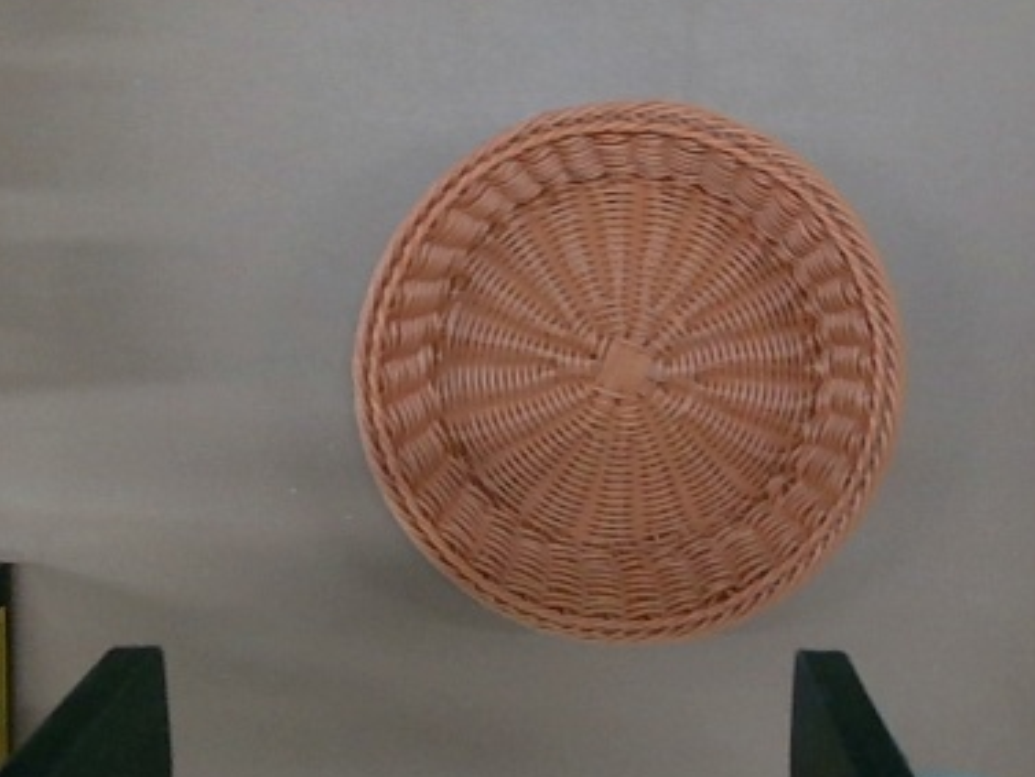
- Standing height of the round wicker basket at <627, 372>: 0.058 m
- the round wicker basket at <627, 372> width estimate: 0.294 m
